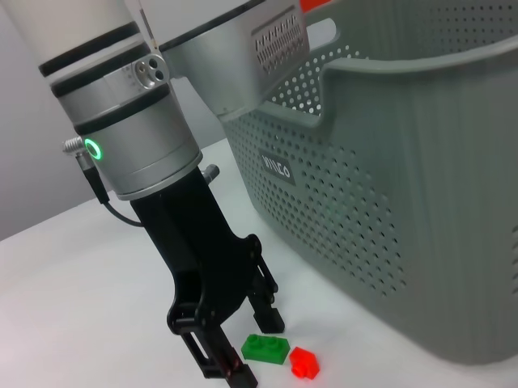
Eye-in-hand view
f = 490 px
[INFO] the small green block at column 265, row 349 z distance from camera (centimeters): 35
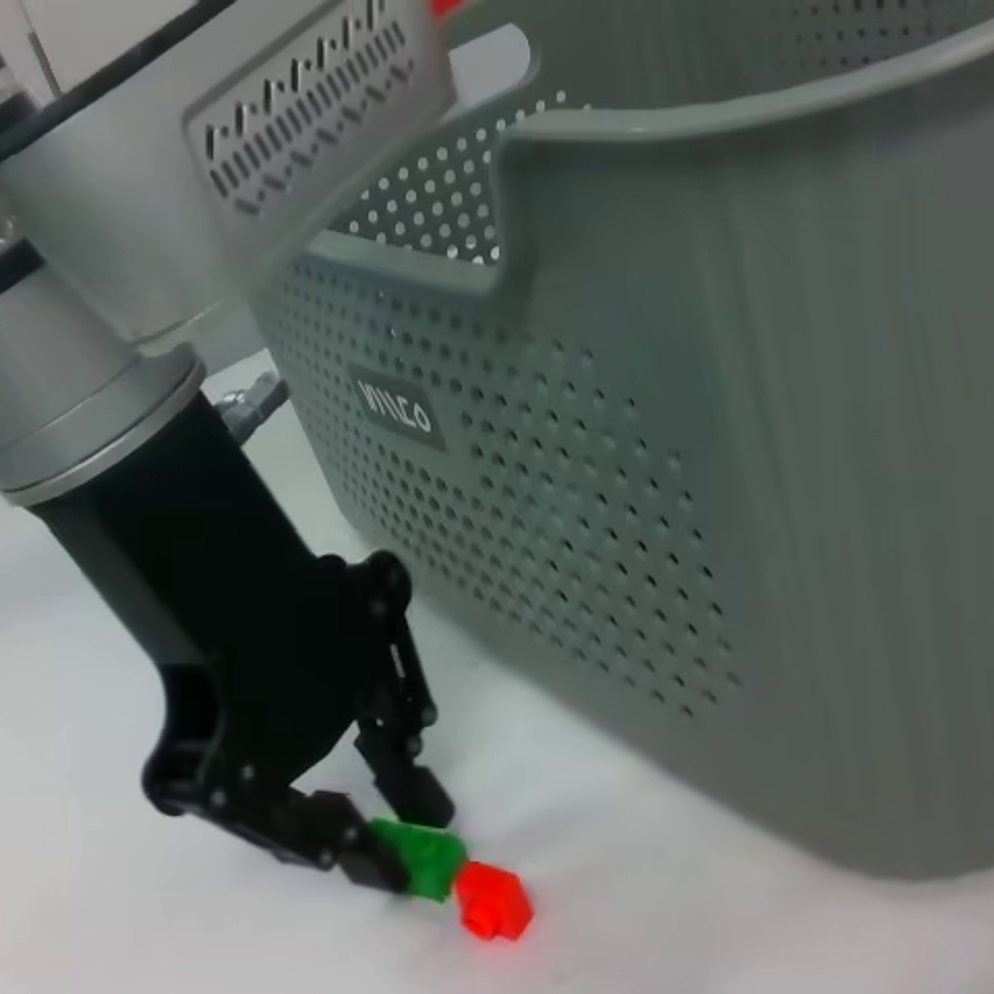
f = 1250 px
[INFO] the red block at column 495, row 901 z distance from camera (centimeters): 32
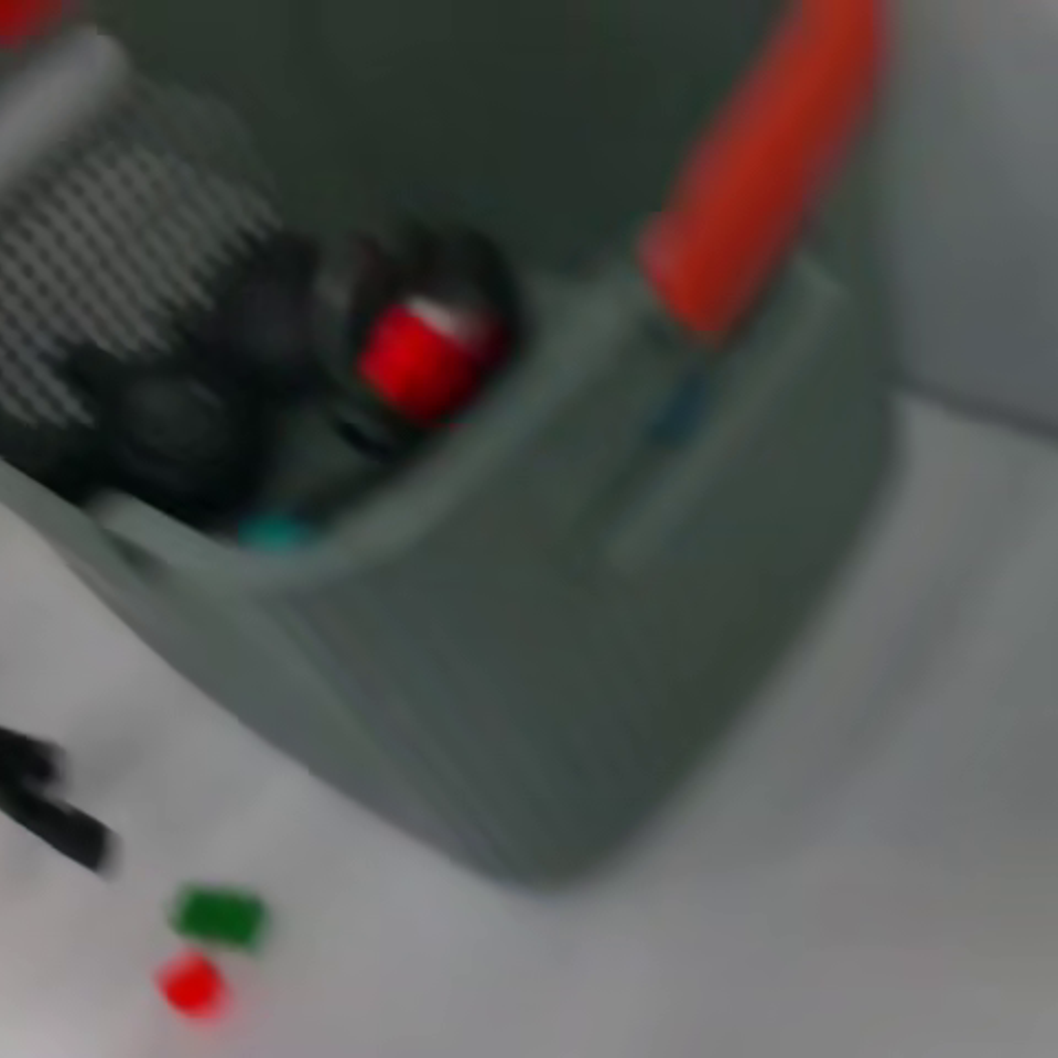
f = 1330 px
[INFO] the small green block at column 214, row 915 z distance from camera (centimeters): 46
